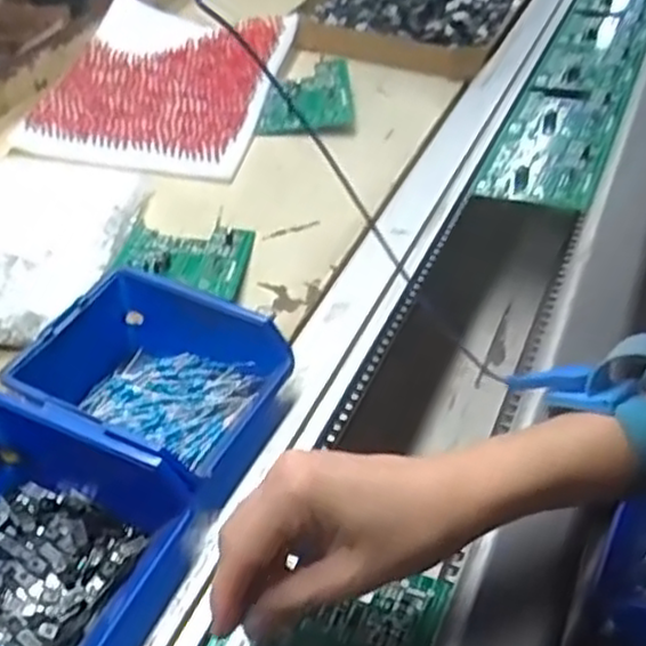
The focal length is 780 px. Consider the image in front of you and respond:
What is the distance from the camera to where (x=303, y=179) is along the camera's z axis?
2.228 feet

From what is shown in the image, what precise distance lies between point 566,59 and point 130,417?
61.4 centimetres

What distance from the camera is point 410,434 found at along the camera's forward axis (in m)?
0.62

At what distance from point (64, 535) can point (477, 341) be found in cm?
37.7

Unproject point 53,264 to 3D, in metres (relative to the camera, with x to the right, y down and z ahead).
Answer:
(-0.192, -0.042, 0.541)

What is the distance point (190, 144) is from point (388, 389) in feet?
0.97

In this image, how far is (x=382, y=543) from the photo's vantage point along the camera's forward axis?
1.025 ft

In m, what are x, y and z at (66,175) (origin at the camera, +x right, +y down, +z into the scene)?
(-0.232, -0.134, 0.694)

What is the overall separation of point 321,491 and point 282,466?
2.2 cm

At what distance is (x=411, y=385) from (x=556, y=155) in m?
0.24

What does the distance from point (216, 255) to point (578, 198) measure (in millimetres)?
291

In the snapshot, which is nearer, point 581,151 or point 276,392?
point 276,392

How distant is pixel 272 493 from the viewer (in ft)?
1.04

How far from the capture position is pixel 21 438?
40.5cm

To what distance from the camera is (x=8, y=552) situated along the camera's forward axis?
0.39 metres

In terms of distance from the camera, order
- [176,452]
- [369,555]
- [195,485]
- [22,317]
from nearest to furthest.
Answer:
[369,555] → [195,485] → [176,452] → [22,317]

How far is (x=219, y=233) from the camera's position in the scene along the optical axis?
616 mm

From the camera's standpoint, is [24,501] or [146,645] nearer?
[146,645]

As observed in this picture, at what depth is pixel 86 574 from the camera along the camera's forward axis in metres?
0.38

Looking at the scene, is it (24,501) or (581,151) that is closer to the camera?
(24,501)

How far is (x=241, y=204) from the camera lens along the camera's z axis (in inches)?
25.65

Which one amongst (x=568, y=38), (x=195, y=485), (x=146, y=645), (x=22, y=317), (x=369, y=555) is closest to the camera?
(x=369, y=555)

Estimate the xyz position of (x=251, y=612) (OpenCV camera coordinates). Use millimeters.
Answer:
(-30, 123, 321)
